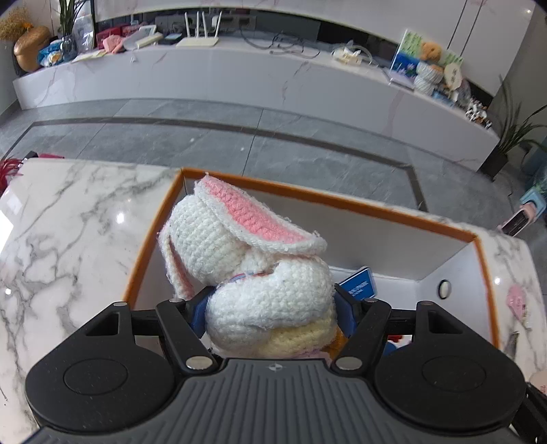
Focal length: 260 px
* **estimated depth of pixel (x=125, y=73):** 102.5 centimetres.
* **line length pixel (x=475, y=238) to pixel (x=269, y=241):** 23.2 centimetres.
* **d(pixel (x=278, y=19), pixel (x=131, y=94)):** 91.0 centimetres.
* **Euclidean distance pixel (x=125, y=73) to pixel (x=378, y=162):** 140.6 centimetres.
